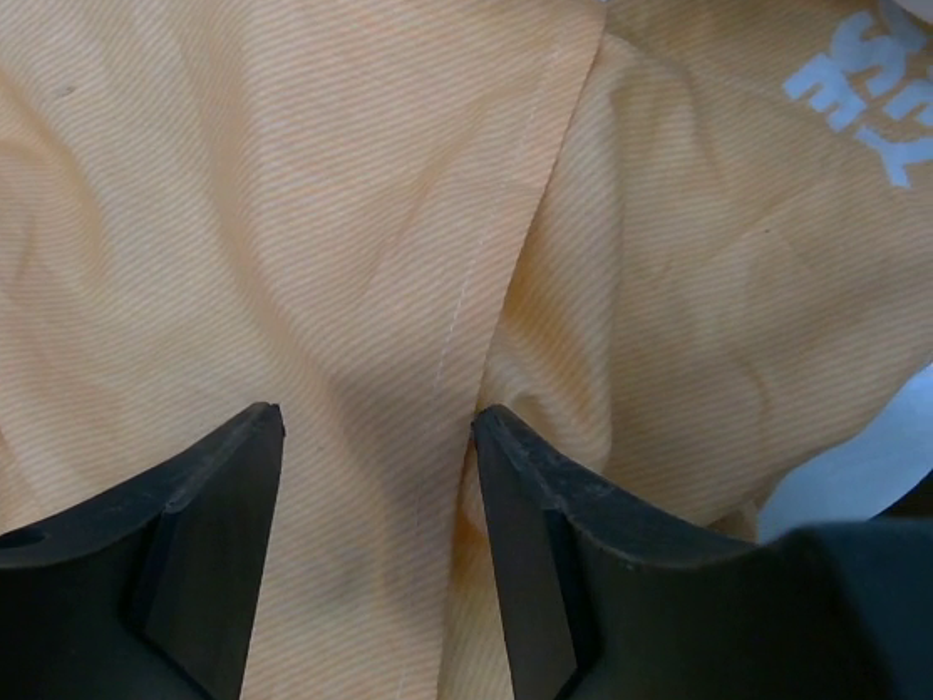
What's the forward offset of the yellow fabric @ x=280, y=183 from the fingertips along the tool axis in cm? Roughly is fine. Leave out the unit.
7
gripper has to go left to reach the yellow fabric @ x=280, y=183?
yes
